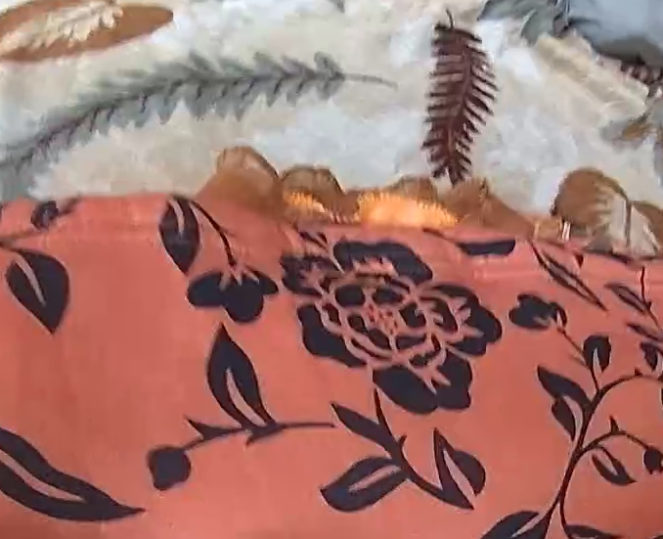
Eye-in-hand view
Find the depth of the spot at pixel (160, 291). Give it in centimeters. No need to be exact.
17 cm.
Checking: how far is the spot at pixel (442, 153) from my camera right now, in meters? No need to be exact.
0.34 m.
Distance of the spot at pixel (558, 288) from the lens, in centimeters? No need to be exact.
24 cm.
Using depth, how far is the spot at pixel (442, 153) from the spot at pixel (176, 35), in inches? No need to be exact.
7 in.
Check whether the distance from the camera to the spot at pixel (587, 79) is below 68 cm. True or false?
True.
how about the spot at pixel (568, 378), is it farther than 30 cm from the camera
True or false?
False.
